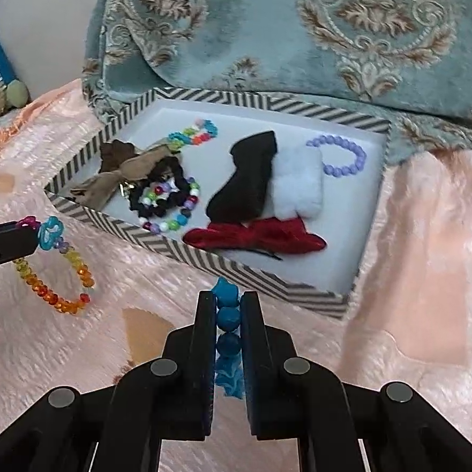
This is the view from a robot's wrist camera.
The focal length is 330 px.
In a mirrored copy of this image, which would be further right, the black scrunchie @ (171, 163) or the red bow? the black scrunchie
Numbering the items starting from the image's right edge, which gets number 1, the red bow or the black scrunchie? the red bow
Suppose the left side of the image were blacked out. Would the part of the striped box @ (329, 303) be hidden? no
